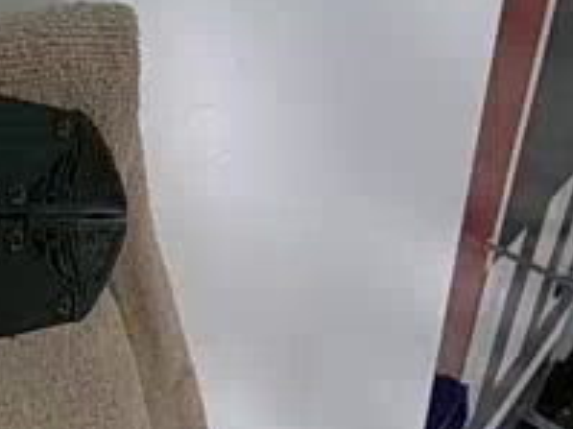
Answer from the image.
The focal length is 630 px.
Seen from the camera, the spot at x=177, y=375 lies at a depth of 29.8 centimetres.
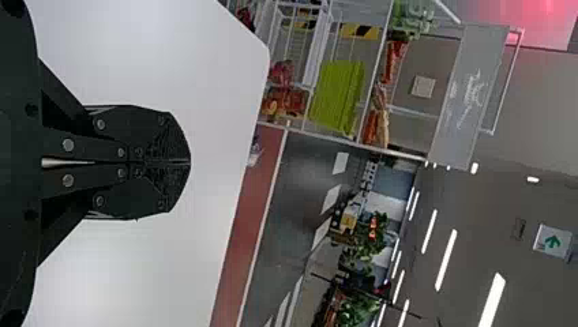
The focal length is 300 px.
Seen from the camera, the spot at x=226, y=135 lies at a depth of 51.5 centimetres.
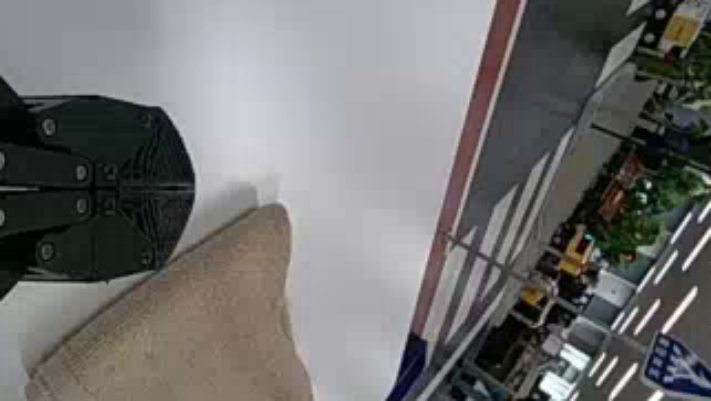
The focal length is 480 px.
Seen from the camera, the spot at x=588, y=362 lies at a depth of 885.0 centimetres.
